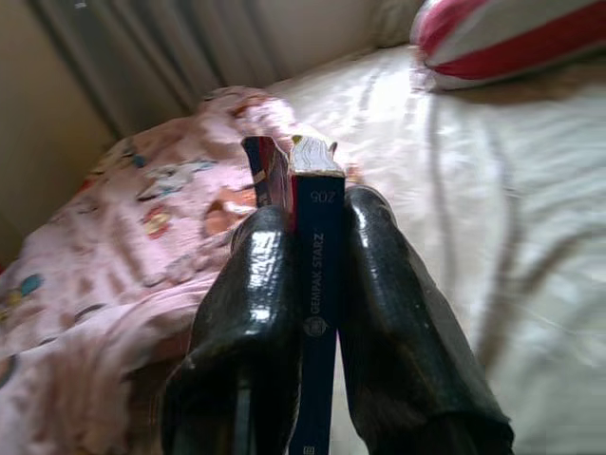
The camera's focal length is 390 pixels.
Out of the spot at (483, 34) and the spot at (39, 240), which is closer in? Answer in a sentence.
The nearer one is the spot at (483, 34).
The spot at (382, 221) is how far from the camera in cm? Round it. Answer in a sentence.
I'd estimate 7 cm.
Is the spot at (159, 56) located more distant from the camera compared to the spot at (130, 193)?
Yep
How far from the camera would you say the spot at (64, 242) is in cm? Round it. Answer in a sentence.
It's roughly 76 cm from the lens.
